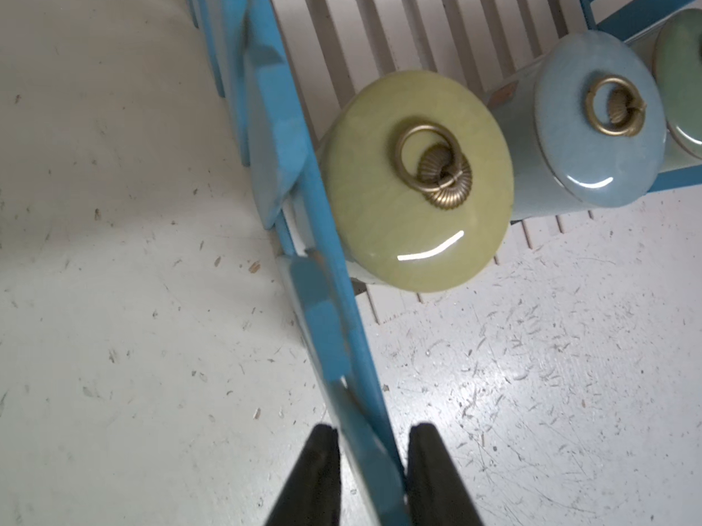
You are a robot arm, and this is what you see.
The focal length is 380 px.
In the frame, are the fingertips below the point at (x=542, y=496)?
No.

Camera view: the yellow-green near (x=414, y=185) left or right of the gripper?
Right, as far as I can tell.

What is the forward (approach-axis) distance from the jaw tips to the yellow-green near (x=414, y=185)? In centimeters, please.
Close to 5.7 cm.

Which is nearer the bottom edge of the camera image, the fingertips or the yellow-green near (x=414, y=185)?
The fingertips are closer to the bottom edge than the yellow-green near (x=414, y=185).

